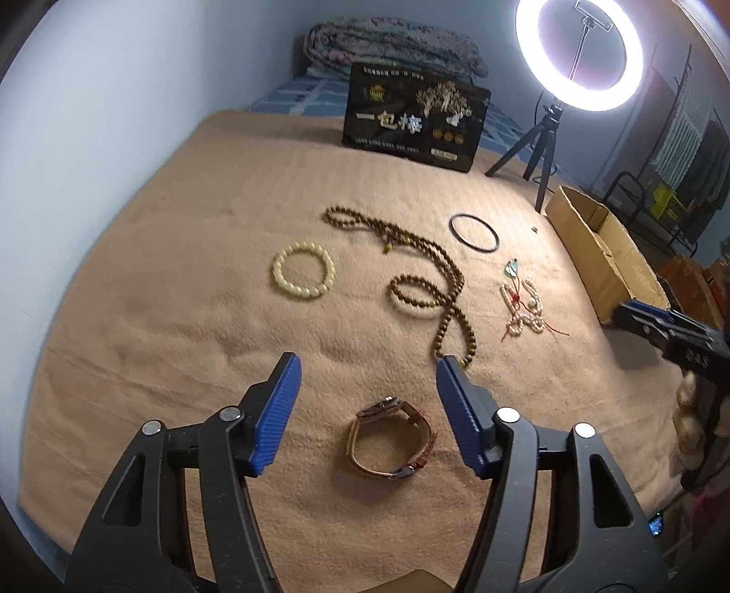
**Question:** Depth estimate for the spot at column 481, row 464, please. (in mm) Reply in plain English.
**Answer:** 60mm, roughly.

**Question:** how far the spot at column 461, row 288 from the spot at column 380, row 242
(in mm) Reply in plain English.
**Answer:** Straight line: 99mm.

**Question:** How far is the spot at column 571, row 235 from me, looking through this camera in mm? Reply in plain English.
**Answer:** Somewhere near 348mm.

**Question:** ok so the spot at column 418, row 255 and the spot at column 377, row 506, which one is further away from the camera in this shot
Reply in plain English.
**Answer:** That's the spot at column 418, row 255.

